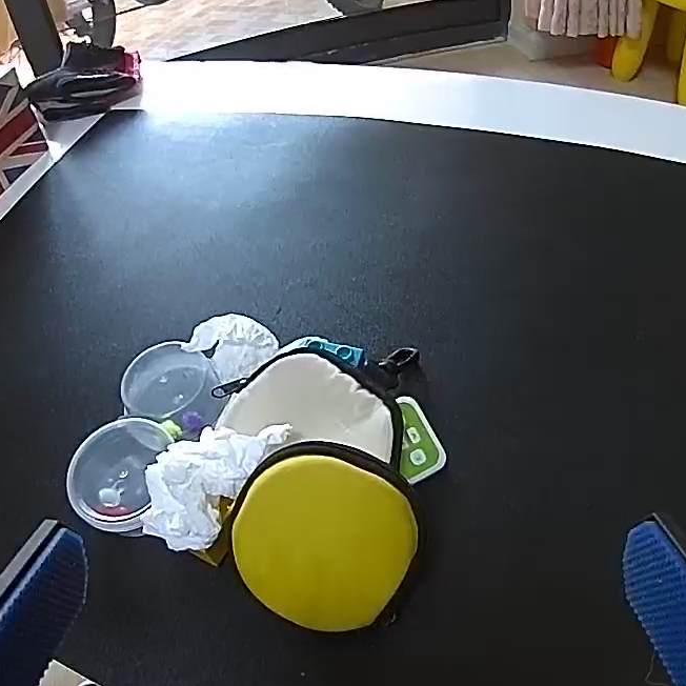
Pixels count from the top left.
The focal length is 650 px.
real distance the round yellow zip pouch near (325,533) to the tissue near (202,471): 6.0 cm
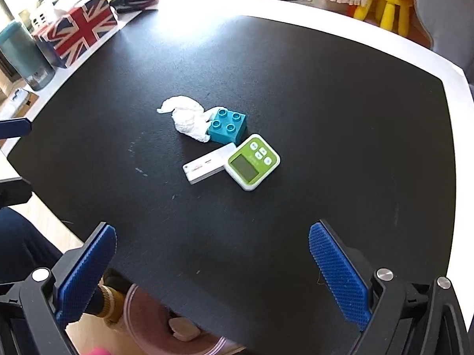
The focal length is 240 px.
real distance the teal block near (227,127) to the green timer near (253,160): 4.3 cm
